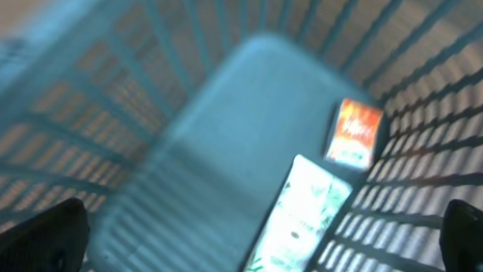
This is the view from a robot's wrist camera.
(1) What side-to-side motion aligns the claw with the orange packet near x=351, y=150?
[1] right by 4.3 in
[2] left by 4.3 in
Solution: [1] right by 4.3 in
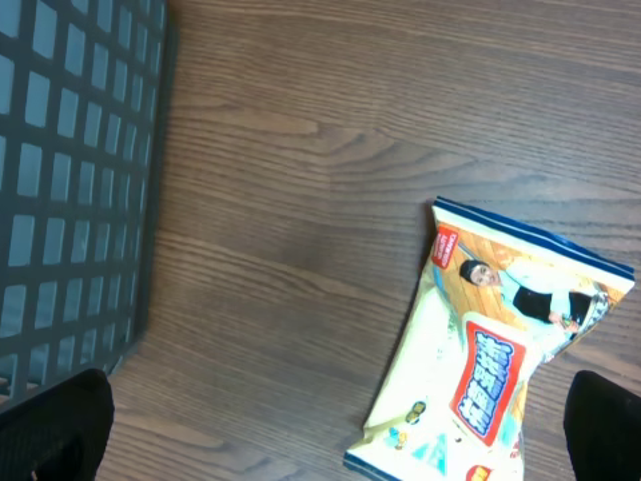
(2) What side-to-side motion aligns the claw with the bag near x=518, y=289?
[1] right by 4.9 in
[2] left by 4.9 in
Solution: [1] right by 4.9 in
